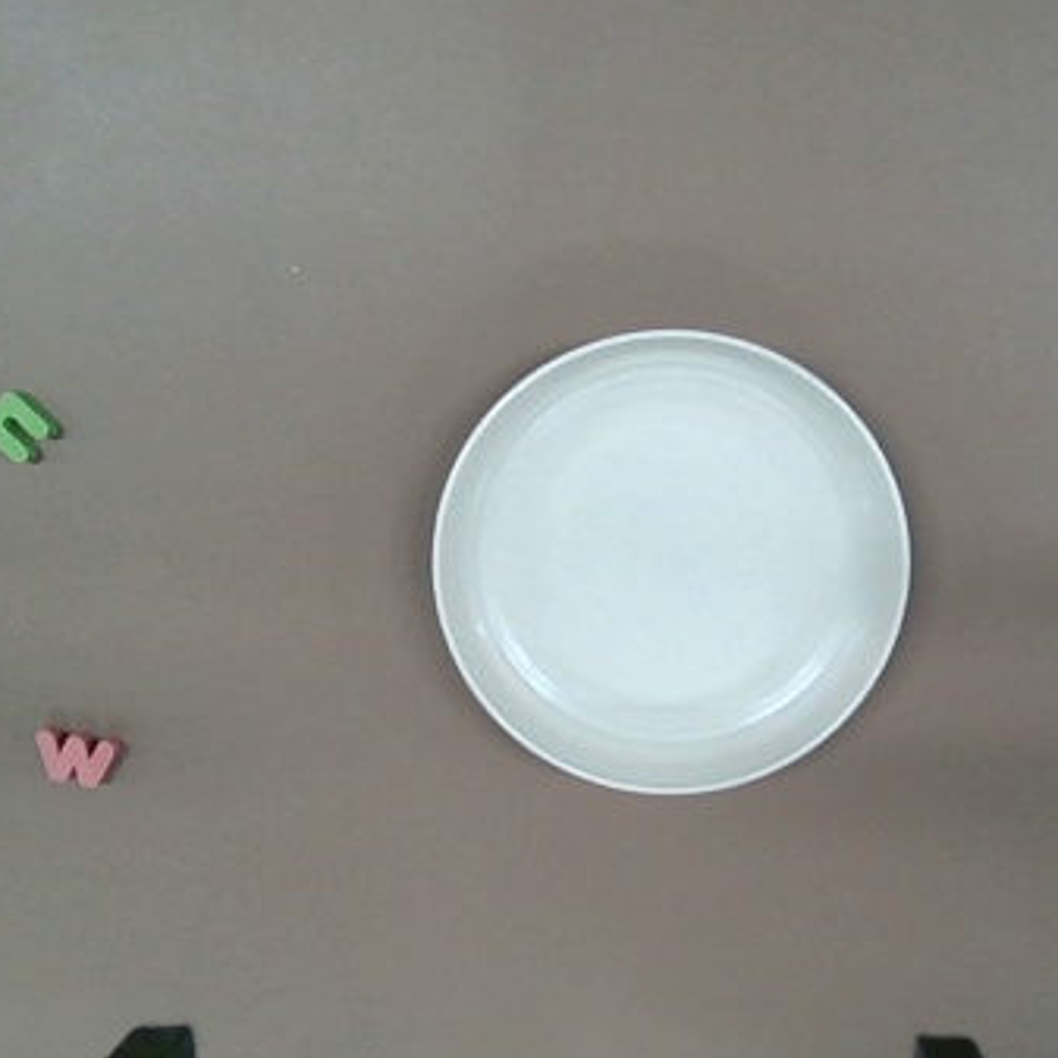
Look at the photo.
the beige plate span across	0.199 meters
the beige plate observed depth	0.527 meters
